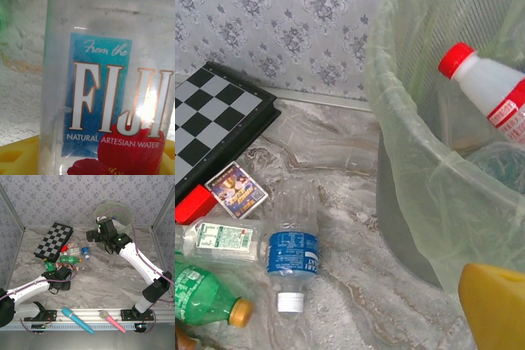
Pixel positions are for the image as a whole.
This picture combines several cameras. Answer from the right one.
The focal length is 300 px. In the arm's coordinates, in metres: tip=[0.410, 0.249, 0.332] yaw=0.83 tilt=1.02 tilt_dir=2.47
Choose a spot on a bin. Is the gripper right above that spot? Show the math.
Bin: pixel (424, 184)
Going straight down, the gripper lands at: (345, 338)
Error right in the picture ≈ 0.054 m
Error up in the picture ≈ 0.055 m
Picture right, in the arm's axes = (cos(yaw), sin(yaw)) = (cos(0.83), sin(0.83)) = (0.675, 0.738)
Picture up, in the arm's axes = (-sin(yaw), cos(yaw)) = (-0.738, 0.675)
Move = error right · picture right + error up · picture up = 0.054 · (0.675, 0.738) + 0.055 · (-0.738, 0.675) = (-0.004, 0.077) m
Target = tip + move = (0.410, 0.249) + (-0.004, 0.077) = (0.406, 0.326) m
Length of the move = √((-0.004)² + 0.077²) = 0.077 m
Lined up (within 0.02 m)? 0.077 ≥ 0.02, so no
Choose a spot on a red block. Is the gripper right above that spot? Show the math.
Red block: pixel (192, 205)
Going straight down, the gripper lands at: (345, 338)
Error right in the picture ≈ -0.208 m
Error up in the picture ≈ 0.171 m
Picture right, in the arm's axes = (cos(yaw), sin(yaw)) = (cos(0.83), sin(0.83)) = (0.675, 0.738)
Picture up, in the arm's axes = (-sin(yaw), cos(yaw)) = (-0.738, 0.675)
Move = error right · picture right + error up · picture up = -0.208 · (0.675, 0.738) + 0.171 · (-0.738, 0.675) = (-0.267, -0.038) m
Target = tip + move = (0.410, 0.249) + (-0.267, -0.038) = (0.143, 0.211) m
Length of the move = √((-0.267)² + (-0.038)²) = 0.270 m
Lined up (within 0.02 m)? 0.270 ≥ 0.02, so no
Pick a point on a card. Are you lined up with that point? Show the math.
Card: pixel (237, 189)
Going straight down, the gripper lands at: (345, 338)
Error right in the picture ≈ -0.148 m
Error up in the picture ≈ 0.198 m
Picture right, in the arm's axes = (cos(yaw), sin(yaw)) = (cos(0.83), sin(0.83)) = (0.675, 0.738)
Picture up, in the arm's axes = (-sin(yaw), cos(yaw)) = (-0.738, 0.675)
Move = error right · picture right + error up · picture up = -0.148 · (0.675, 0.738) + 0.198 · (-0.738, 0.675) = (-0.246, 0.024) m
Target = tip + move = (0.410, 0.249) + (-0.246, 0.024) = (0.164, 0.273) m
Length of the move = √((-0.246)² + 0.024²) = 0.247 m
Lined up (within 0.02 m)? 0.247 ≥ 0.02, so no
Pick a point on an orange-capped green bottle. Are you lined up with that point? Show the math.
Orange-capped green bottle: pixel (197, 293)
Going straight down, the gripper lands at: (345, 338)
Error right in the picture ≈ -0.164 m
Error up in the picture ≈ 0.044 m
Picture right, in the arm's axes = (cos(yaw), sin(yaw)) = (cos(0.83), sin(0.83)) = (0.675, 0.738)
Picture up, in the arm's axes = (-sin(yaw), cos(yaw)) = (-0.738, 0.675)
Move = error right · picture right + error up · picture up = -0.164 · (0.675, 0.738) + 0.044 · (-0.738, 0.675) = (-0.143, -0.091) m
Target = tip + move = (0.410, 0.249) + (-0.143, -0.091) = (0.267, 0.158) m
Length of the move = √((-0.143)² + (-0.091)²) = 0.169 m
Lined up (within 0.02 m)? 0.169 ≥ 0.02, so no
